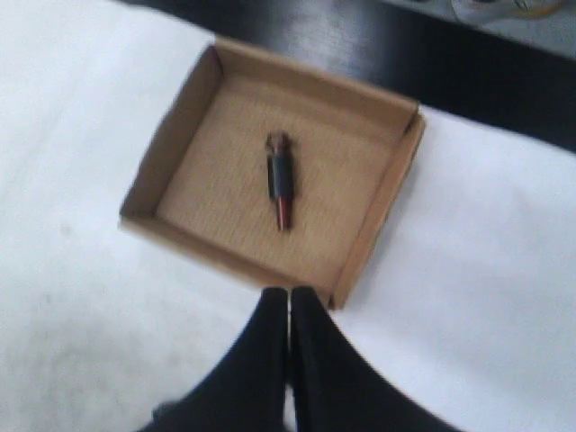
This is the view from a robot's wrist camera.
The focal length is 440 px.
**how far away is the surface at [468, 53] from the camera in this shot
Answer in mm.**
Approx. 329 millimeters

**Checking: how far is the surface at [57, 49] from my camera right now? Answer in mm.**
Approx. 366 millimeters

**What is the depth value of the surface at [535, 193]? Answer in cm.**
Approx. 30.8 centimeters

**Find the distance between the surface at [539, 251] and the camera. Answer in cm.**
Approx. 30.2 centimeters

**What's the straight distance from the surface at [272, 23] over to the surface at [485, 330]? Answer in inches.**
Approx. 10.8 inches

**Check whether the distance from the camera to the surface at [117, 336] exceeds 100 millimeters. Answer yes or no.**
Yes

